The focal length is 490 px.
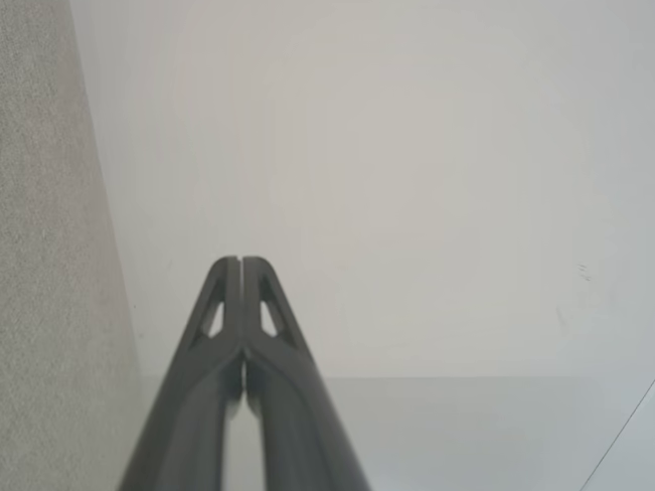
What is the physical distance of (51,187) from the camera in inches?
12.35

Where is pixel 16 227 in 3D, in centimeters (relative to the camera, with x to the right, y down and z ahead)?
(-17.9, -1.0, 25.9)

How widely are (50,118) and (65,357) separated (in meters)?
0.173

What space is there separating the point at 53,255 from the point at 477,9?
446 millimetres

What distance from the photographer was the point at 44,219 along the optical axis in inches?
11.87

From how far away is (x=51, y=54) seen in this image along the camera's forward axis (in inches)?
12.60

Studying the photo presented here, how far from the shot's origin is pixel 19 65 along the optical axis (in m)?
0.266

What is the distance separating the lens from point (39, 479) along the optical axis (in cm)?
28.1

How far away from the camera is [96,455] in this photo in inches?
15.57

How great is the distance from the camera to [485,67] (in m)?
0.521

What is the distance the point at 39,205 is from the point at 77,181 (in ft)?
0.278

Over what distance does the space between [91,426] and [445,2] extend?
0.504m

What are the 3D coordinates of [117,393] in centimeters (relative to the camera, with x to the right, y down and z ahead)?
(-21.0, 15.0, 47.3)

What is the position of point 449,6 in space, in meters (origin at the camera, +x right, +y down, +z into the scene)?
(0.117, -0.232, 0.487)

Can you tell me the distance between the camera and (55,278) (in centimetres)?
31.7

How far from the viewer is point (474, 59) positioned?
516 millimetres
